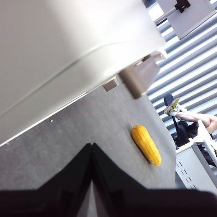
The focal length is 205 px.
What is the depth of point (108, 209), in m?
0.075
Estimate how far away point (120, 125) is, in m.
0.567
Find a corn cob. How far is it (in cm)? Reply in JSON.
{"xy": [146, 144], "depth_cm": 57.8}
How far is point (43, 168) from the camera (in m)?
0.299
